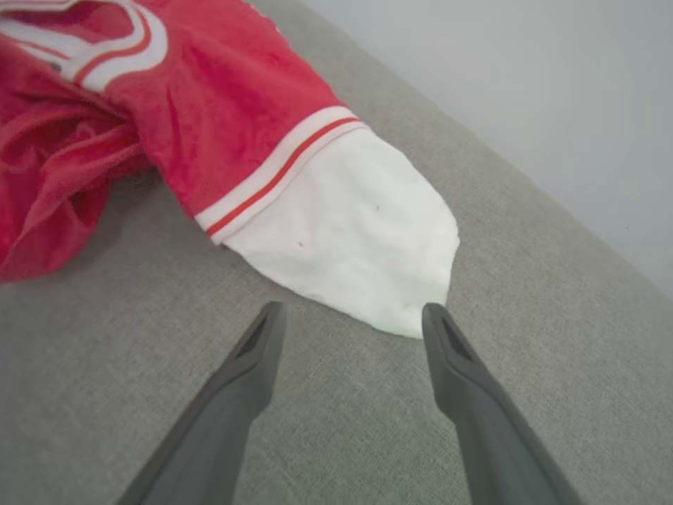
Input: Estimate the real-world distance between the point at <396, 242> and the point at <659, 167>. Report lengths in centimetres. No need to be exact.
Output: 38 cm
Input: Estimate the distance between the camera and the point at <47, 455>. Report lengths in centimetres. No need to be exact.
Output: 13 cm
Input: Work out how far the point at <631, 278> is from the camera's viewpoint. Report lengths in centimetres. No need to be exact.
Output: 28 cm
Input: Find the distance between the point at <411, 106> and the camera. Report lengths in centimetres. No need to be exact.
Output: 29 cm
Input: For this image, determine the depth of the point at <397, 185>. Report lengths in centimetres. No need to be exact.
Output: 17 cm
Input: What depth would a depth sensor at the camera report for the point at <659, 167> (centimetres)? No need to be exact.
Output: 35 cm
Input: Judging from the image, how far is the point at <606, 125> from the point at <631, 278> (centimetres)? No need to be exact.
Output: 18 cm
